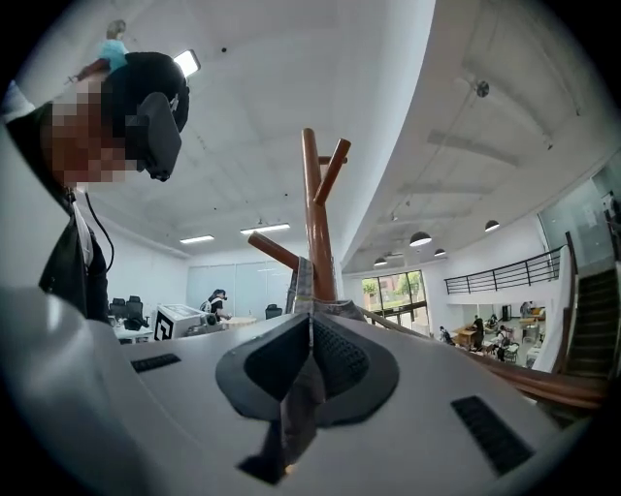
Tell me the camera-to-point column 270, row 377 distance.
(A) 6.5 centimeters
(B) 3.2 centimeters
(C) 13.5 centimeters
A
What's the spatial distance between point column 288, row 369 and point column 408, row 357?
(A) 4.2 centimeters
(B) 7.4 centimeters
B
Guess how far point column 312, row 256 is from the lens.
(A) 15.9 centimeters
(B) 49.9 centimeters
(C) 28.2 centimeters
A
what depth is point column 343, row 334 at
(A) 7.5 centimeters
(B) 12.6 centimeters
A
